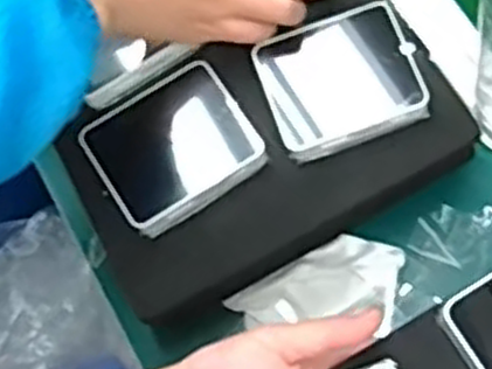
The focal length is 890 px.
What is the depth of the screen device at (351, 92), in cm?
58.9
